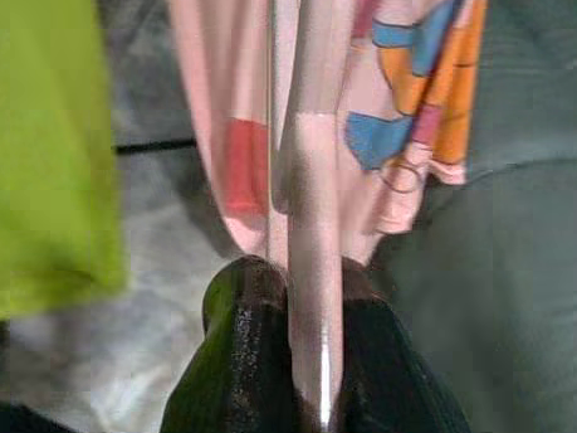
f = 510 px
> Find the depth of pixel (167, 303). [mm] A rough figure will do. Just the number.
835
> What's the z-distance of pixel (571, 87) from the camera (mm)? A rough figure will do. Just the number.
610
> From this vantage point, how far off is pixel (254, 325) (mm)? A rough figure will do. Just the number.
68
